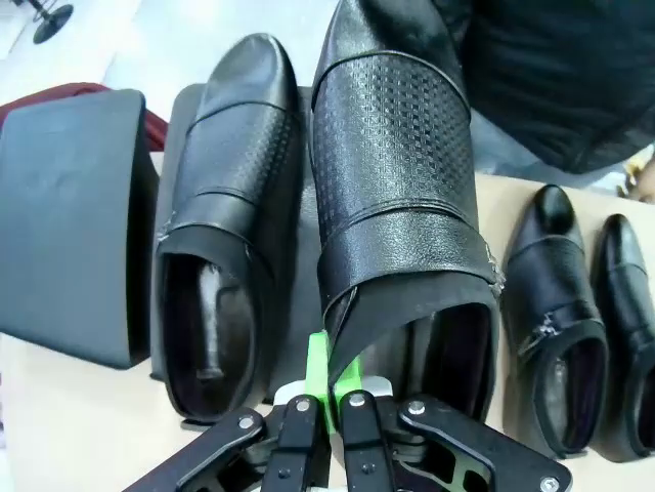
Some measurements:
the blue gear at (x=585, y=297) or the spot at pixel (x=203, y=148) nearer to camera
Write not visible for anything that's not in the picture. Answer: not visible
Which is more close to camera, the spot at pixel (x=45, y=397) or the spot at pixel (x=55, y=334)? Answer: The spot at pixel (x=55, y=334)
